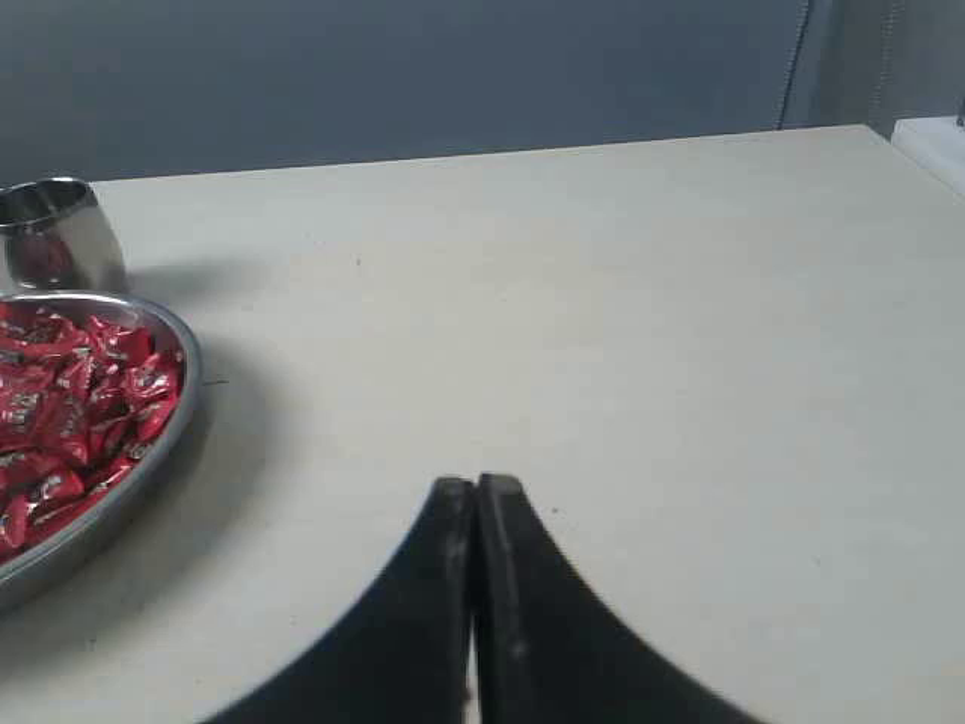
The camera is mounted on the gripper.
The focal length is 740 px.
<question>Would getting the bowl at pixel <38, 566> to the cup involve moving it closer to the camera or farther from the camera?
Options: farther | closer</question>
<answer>farther</answer>
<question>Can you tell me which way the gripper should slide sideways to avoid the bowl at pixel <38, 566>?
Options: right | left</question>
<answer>right</answer>
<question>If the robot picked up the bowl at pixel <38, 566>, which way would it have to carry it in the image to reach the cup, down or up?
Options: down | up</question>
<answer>up</answer>
